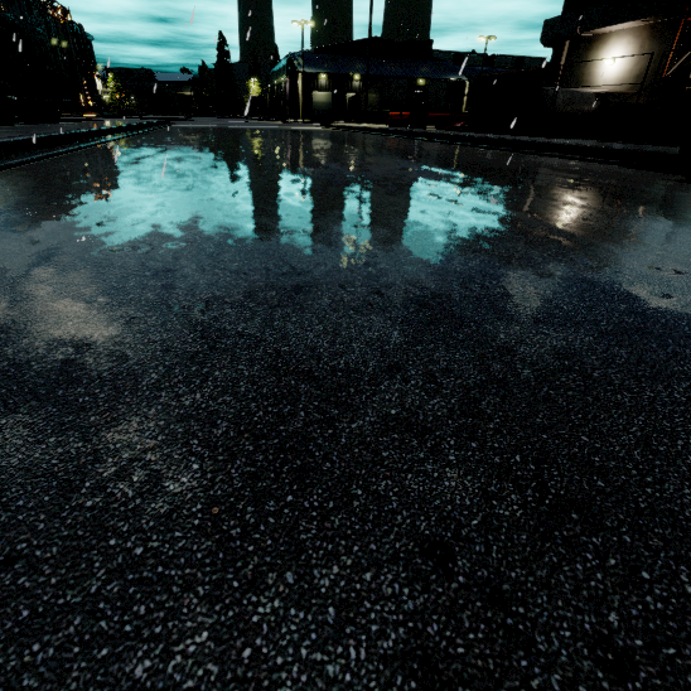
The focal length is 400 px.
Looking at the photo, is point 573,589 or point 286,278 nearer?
point 573,589

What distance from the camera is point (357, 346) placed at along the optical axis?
145cm

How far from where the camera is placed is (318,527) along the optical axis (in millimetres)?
806

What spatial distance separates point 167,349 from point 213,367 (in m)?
0.22

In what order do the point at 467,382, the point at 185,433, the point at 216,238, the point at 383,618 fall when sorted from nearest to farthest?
1. the point at 383,618
2. the point at 185,433
3. the point at 467,382
4. the point at 216,238

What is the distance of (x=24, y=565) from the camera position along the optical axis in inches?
28.0

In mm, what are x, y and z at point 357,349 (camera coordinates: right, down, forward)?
(42, 15, 1430)

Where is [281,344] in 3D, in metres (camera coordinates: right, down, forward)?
(-0.23, 0.00, 1.44)

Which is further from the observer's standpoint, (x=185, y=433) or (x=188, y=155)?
(x=188, y=155)

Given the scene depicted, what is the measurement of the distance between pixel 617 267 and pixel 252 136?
15749 millimetres

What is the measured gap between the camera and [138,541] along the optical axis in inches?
30.0

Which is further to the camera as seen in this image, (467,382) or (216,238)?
(216,238)

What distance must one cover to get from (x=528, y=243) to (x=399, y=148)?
998 centimetres

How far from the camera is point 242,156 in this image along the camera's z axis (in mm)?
7815

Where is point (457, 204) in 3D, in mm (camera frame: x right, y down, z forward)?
(1086, -1373, 3961)

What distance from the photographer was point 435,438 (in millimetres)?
1049

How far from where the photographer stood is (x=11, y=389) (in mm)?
1154

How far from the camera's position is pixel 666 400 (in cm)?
124

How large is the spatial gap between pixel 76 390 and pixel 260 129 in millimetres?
26491

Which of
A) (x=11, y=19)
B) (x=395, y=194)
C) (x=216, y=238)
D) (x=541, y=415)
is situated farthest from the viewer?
(x=11, y=19)

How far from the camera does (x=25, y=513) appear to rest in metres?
0.80

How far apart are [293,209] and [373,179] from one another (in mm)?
2316

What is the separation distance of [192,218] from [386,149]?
30.0ft
